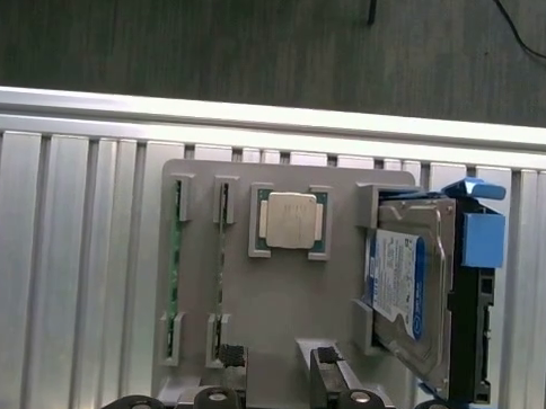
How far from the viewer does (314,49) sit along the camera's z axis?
121.2 cm

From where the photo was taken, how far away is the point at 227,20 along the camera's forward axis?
119.4 cm

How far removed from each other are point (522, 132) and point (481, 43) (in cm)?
101.8

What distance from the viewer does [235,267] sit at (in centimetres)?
35.9

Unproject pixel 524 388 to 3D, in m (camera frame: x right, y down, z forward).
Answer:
(0.213, 0.156, 0.384)

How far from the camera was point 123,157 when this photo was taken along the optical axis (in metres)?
0.36

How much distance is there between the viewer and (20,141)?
356 millimetres

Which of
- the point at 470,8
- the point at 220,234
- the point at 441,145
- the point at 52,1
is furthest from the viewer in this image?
the point at 470,8

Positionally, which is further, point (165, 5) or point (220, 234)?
point (165, 5)

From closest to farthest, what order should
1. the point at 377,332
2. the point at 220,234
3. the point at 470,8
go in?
the point at 377,332, the point at 220,234, the point at 470,8

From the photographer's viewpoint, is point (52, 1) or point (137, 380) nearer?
point (137, 380)

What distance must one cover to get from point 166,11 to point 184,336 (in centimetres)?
106.2

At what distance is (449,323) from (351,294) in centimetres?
14.8

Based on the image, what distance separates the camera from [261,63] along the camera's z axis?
120.0 cm

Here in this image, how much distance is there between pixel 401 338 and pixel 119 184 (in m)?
0.24

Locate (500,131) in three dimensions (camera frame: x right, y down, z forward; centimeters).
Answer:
(19.6, -6.3, 38.6)

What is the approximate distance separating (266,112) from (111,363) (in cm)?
24.4

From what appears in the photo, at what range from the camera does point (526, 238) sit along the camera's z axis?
386 millimetres

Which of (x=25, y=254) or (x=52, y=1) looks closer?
(x=25, y=254)

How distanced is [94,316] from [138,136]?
0.497 ft

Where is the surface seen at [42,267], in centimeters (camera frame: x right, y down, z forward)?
(-18.9, 5.2, 35.6)

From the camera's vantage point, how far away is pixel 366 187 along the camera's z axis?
346 mm

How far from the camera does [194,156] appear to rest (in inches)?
14.41
